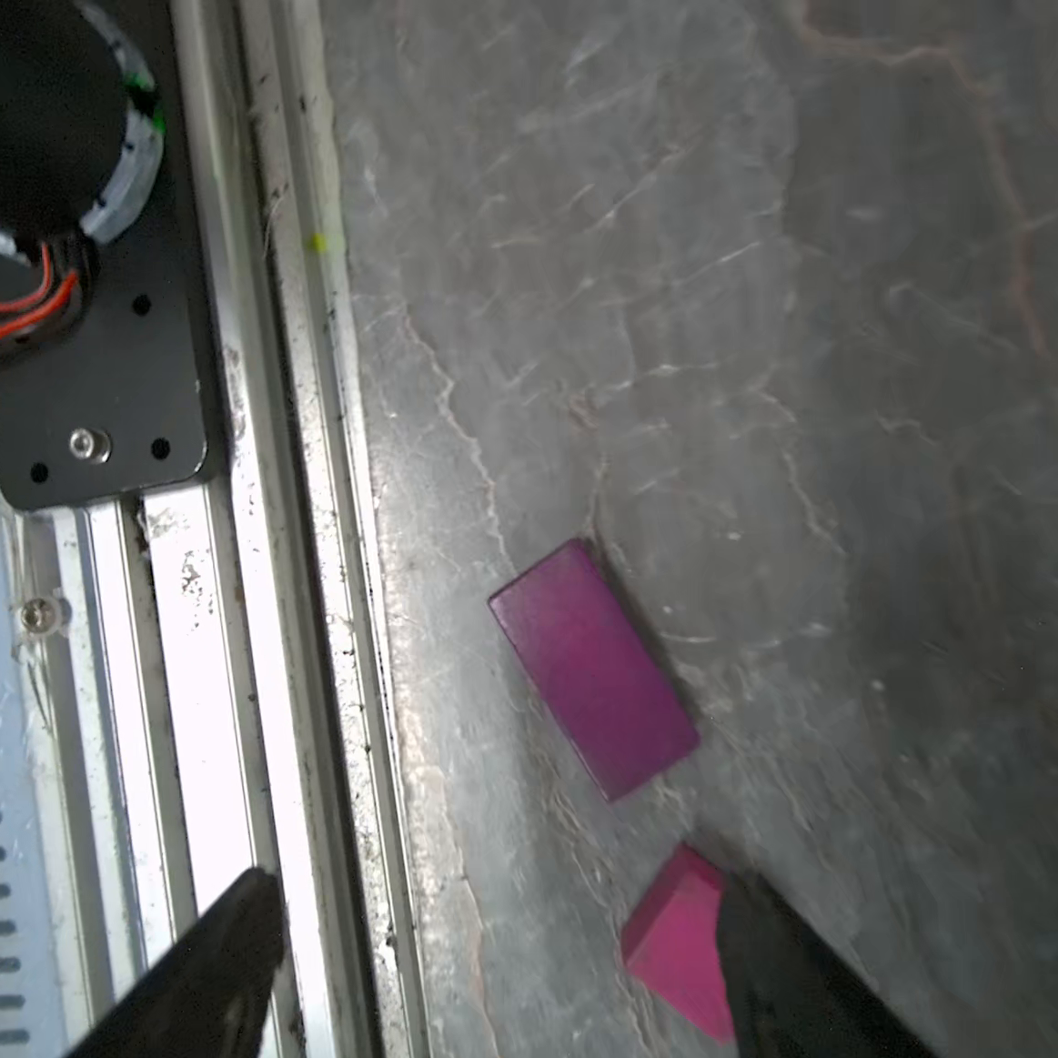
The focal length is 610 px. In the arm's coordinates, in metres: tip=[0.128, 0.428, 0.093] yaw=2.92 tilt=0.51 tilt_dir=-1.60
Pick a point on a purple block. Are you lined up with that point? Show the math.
Purple block: pixel (604, 688)
Spot straight below the gripper: (548, 748)
Offset right in the image ≈ 0.015 m
Offset up in the image ≈ 0.019 m
Image right, in the arm's axes = (cos(yaw), sin(yaw)) = (cos(2.92), sin(2.92)) = (-0.976, 0.220)
Image up, in the arm's axes = (-sin(yaw), cos(yaw)) = (-0.220, -0.976)
Move = offset right * image right + offset up * image up = 0.015 * (-0.976, 0.220) + 0.019 * (-0.220, -0.976) = (-0.019, -0.015) m
New position = tip + move = (0.128, 0.428) + (-0.019, -0.015) = (0.109, 0.413) m
Length of the move = sqrt((-0.019)^2 + (-0.015)^2) = 0.024 m
Lined up (within 0.02 m)? 0.024 >= 0.02, so no
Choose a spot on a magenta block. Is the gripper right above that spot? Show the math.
Magenta block: pixel (670, 930)
Spot straight below the gripper: (548, 748)
Offset right in the image ≈ 0.032 m
Offset up in the image ≈ -0.038 m
Image right, in the arm's axes = (cos(yaw), sin(yaw)) = (cos(2.92), sin(2.92)) = (-0.976, 0.220)
Image up, in the arm's axes = (-sin(yaw), cos(yaw)) = (-0.220, -0.976)
Move = offset right * image right + offset up * image up = 0.032 * (-0.976, 0.220) + (-0.038) * (-0.220, -0.976) = (-0.023, 0.044) m
New position = tip + move = (0.128, 0.428) + (-0.023, 0.044) = (0.105, 0.472) m
Length of the move = sqrt((-0.023)^2 + 0.044^2) = 0.050 m
Lined up (within 0.02 m)? 0.050 >= 0.02, so no
